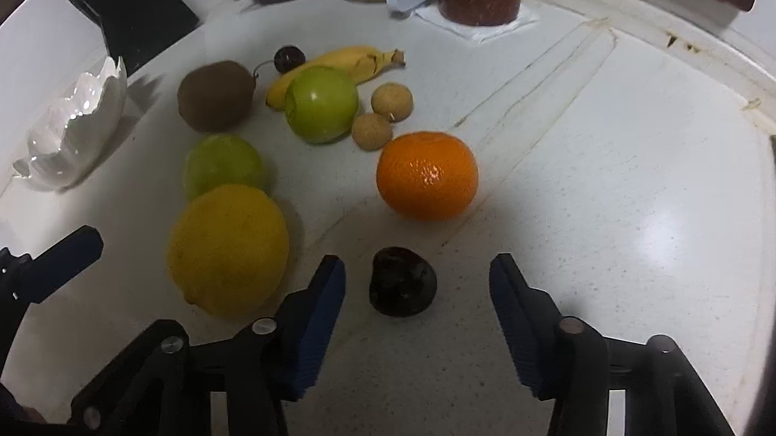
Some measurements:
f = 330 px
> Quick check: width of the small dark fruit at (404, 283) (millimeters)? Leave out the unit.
26
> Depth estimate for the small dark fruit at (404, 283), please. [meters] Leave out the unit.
0.126
